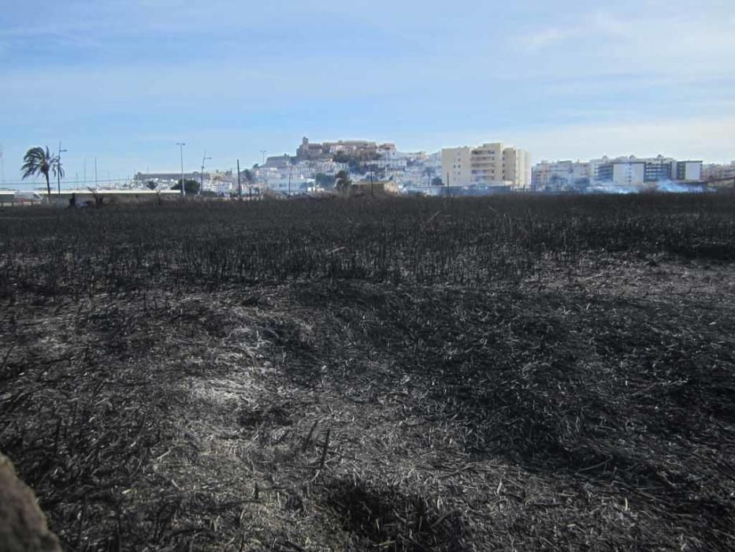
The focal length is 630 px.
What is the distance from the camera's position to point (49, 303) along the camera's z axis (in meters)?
7.49

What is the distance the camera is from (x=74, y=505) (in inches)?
127

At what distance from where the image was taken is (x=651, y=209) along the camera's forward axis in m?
23.5

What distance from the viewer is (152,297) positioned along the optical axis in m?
7.75

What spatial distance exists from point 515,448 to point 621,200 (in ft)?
88.6

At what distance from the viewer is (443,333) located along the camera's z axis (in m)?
6.54

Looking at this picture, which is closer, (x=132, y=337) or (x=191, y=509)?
(x=191, y=509)

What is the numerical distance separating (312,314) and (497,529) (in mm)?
3825

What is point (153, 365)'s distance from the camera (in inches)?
205

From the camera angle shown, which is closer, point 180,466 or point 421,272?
point 180,466

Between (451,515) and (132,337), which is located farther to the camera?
(132,337)

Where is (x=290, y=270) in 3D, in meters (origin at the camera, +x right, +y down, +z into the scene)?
(-1.17, -0.08, 9.65)

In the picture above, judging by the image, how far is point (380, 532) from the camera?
3482 mm

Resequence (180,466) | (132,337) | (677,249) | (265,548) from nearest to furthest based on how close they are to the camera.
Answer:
1. (265,548)
2. (180,466)
3. (132,337)
4. (677,249)

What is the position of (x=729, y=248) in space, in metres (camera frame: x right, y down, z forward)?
(7.27, -0.55, 12.73)

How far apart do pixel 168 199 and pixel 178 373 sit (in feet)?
163

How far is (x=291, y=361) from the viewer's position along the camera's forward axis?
5.84 m

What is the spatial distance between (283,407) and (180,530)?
183 centimetres

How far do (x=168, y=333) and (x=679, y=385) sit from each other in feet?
15.0

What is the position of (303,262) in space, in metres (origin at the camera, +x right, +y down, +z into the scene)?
(-1.02, -0.22, 10.14)

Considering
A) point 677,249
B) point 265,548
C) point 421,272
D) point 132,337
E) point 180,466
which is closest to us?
point 265,548

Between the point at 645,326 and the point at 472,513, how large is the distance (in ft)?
12.5

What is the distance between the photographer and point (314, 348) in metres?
6.12
